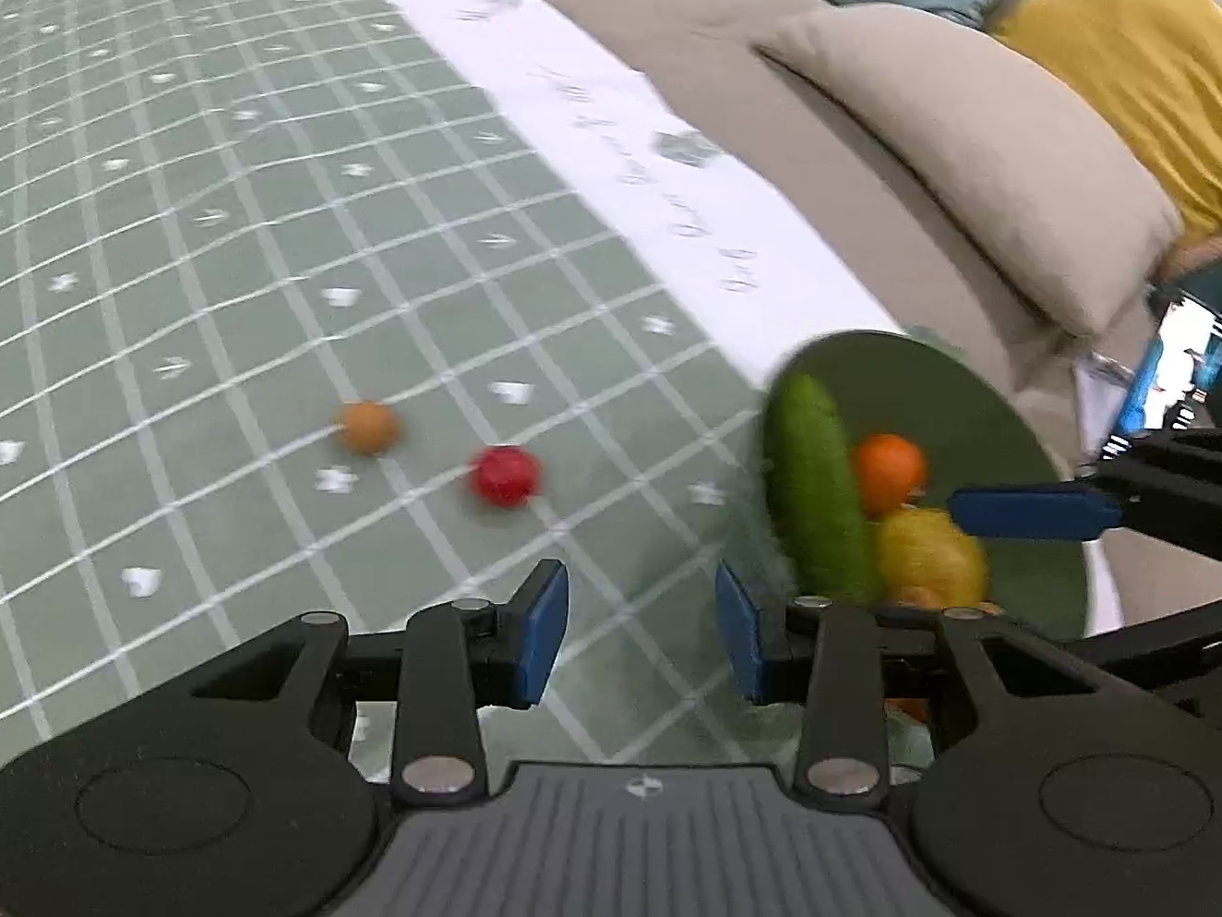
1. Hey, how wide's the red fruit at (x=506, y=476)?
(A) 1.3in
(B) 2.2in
(A) 1.3in
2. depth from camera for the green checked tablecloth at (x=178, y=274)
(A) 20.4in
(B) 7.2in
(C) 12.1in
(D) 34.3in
(C) 12.1in
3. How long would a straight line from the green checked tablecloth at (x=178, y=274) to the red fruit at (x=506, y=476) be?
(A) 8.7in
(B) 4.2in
(A) 8.7in
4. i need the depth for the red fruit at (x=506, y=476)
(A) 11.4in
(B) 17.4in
(A) 11.4in
